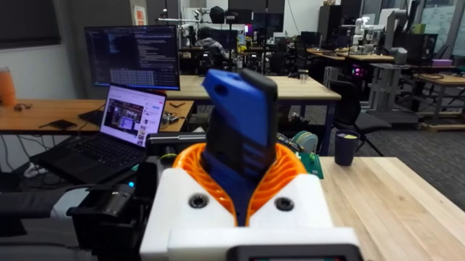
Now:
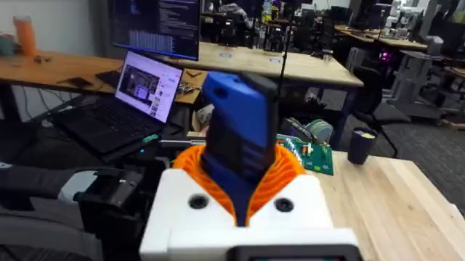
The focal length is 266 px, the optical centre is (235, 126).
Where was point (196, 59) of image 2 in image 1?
[178, 89]
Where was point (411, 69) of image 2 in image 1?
[383, 79]
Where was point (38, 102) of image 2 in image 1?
[19, 153]
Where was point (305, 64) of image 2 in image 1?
[284, 85]
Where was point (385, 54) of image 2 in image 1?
[357, 69]
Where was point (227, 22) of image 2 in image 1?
[205, 54]
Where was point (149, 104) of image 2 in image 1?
[135, 134]
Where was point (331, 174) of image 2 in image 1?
[321, 177]
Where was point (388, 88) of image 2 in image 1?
[365, 100]
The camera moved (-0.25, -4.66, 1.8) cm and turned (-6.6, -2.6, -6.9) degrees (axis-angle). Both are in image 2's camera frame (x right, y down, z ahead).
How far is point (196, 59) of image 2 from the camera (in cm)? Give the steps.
Same point in image 1: (178, 89)
Lens distortion: small
Without the rotation = (178, 89) rotated by (6.6, 2.6, 6.9) degrees = (196, 52)
Disparity in y = 52 - 59 = -7 px, too small to triangulate
Depth by eye ≈ 151.2 cm
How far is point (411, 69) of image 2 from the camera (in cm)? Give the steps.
Same point in image 1: (383, 79)
Lens distortion: small
Without the rotation = (383, 79) rotated by (6.6, 2.6, 6.9) degrees = (410, 65)
Disparity in y = 65 - 69 = -4 px, too small to triangulate
Depth by eye ≈ 345.2 cm
